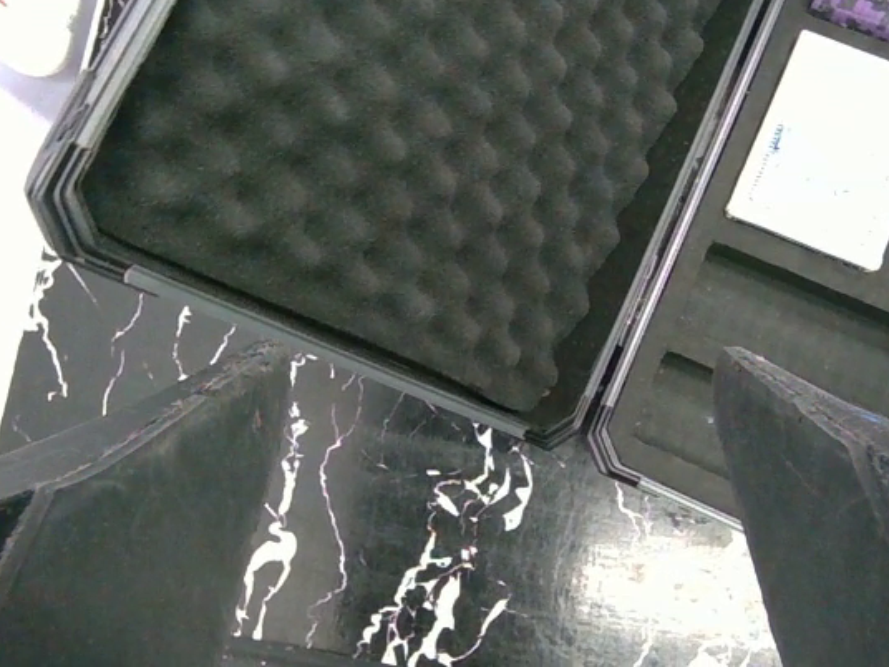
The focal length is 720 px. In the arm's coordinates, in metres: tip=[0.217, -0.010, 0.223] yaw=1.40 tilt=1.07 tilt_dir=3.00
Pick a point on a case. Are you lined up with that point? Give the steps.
Case: at (392, 151)
Spot straight below the gripper: (526, 388)
Error right in the image ≈ -0.043 m
Error up in the image ≈ 0.079 m
Image right, in the arm's axes = (cos(yaw), sin(yaw)) = (cos(1.40), sin(1.40)) = (0.170, 0.985)
Image up, in the arm's axes = (-sin(yaw), cos(yaw)) = (-0.985, 0.170)
Move = error right × image right + error up × image up = -0.043 × (0.170, 0.985) + 0.079 × (-0.985, 0.170) = (-0.085, -0.029) m
New position = tip + move = (0.217, -0.010) + (-0.085, -0.029) = (0.132, -0.039) m
Length of the move = √((-0.085)² + (-0.029)²) = 0.090 m
Lined up (within 0.02 m)? 0.090 ≥ 0.02, so no
